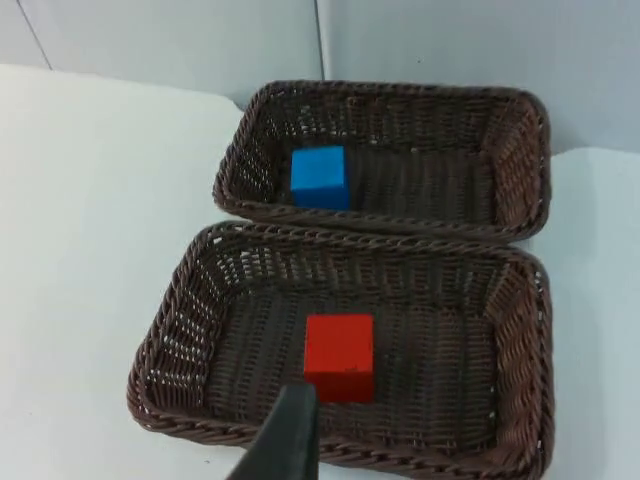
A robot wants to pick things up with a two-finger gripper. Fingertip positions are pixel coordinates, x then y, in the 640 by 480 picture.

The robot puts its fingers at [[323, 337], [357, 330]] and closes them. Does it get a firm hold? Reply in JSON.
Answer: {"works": false, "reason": "too_narrow"}

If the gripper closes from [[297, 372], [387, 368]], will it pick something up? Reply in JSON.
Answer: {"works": true}

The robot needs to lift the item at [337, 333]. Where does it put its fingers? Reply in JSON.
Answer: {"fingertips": [[296, 363], [389, 362]]}

